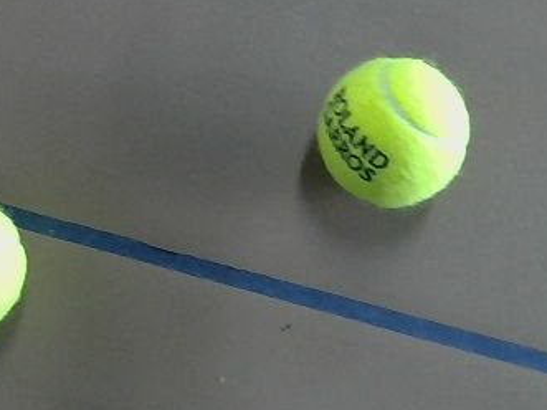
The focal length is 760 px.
Please compute the straight-line distance between the surface at 121,351 and the surface at 301,348. In cm, please.
The vector from the surface at 121,351 to the surface at 301,348 has a length of 9.2 centimeters.
Please compute the straight-line distance between the surface at 286,235 and the surface at 448,119. In cm, please.
The vector from the surface at 286,235 to the surface at 448,119 has a length of 10.2 centimeters.
Please compute the straight-line distance between the surface at 451,334 and the surface at 5,81. In cm, please.
The vector from the surface at 451,334 to the surface at 5,81 has a length of 26.5 centimeters.
Identify the one closer to the camera: the surface at 5,81 or the surface at 448,119.
Between the surface at 5,81 and the surface at 448,119, the one that comes first in depth is the surface at 448,119.
What's the distance to the surface at 451,334 from the camera position in cm?
From the lens, the surface at 451,334 is about 39.4 centimeters away.
Quick one: depth of the surface at 301,348 in cm?
The surface at 301,348 appears at a camera distance of 39.0 centimeters.
How much distance separates the camera from the surface at 286,235 in cm?
From the lens, the surface at 286,235 is about 39.5 centimeters away.
what depth is the surface at 121,351 at
In cm, please.
The surface at 121,351 sits 38.6 centimeters from the camera.
